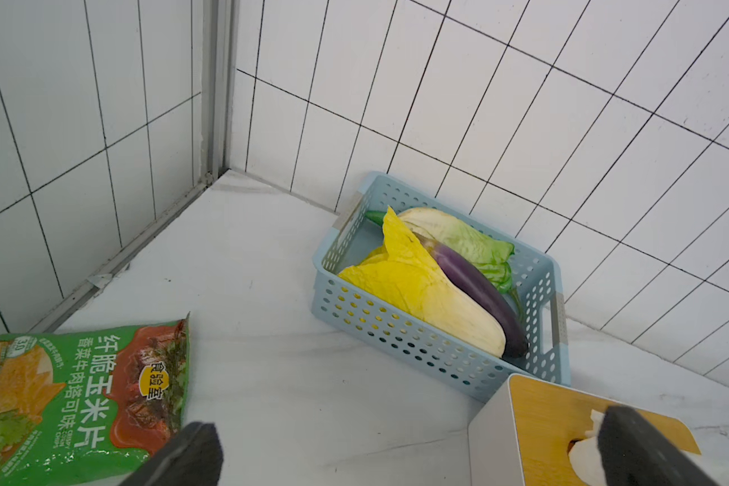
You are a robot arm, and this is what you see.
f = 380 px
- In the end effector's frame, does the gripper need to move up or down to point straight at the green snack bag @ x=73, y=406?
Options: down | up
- down
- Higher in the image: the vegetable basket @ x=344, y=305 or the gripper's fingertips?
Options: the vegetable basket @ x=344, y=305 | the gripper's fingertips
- the vegetable basket @ x=344, y=305
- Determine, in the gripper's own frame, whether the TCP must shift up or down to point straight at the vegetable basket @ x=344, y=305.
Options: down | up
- down
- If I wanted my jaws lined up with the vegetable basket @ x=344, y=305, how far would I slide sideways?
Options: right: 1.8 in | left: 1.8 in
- left: 1.8 in
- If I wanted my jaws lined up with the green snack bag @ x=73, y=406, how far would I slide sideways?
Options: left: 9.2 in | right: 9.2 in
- left: 9.2 in
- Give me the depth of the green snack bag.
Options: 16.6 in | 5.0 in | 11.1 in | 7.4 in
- 11.1 in
